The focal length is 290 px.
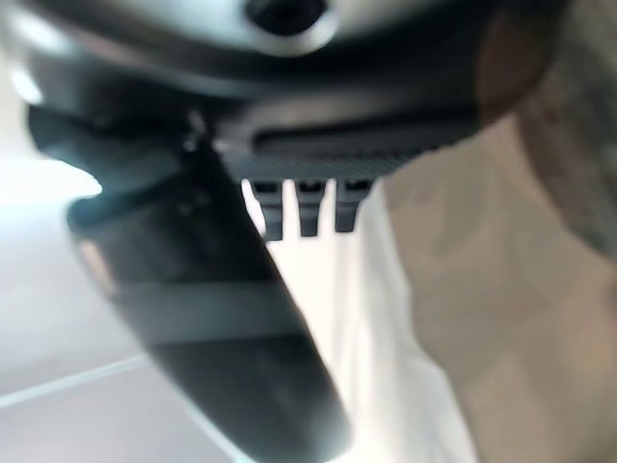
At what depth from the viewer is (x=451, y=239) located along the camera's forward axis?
1.233ft

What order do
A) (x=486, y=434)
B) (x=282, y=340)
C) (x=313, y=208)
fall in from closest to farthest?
(x=282, y=340) → (x=313, y=208) → (x=486, y=434)

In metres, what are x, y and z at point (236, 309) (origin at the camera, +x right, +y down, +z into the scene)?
(-0.017, 0.016, 0.070)

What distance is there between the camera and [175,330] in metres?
0.067

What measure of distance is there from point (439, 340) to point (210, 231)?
0.340m

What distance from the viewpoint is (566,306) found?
1.328 ft

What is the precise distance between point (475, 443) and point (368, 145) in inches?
15.05

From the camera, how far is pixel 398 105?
62 millimetres

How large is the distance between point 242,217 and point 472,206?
0.412 metres

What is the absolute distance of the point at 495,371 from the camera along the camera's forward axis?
34.9 cm

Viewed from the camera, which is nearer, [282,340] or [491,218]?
[282,340]

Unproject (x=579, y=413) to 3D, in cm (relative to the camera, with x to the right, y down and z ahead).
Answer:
(35.7, 22.5, 37.3)

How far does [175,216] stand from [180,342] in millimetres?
29

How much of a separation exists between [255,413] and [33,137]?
0.083 meters

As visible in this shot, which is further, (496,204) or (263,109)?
(496,204)

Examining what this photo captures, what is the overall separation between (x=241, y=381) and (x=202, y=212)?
0.143 feet

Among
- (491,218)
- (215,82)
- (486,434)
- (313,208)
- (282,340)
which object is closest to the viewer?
(215,82)

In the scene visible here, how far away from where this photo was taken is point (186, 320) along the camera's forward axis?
66 mm

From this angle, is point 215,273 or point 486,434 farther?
point 486,434

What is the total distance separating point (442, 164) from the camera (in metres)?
0.400

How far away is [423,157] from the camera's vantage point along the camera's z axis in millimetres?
393

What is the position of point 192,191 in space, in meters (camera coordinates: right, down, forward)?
(-0.025, -0.011, 0.064)

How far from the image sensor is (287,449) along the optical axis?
0.081 m
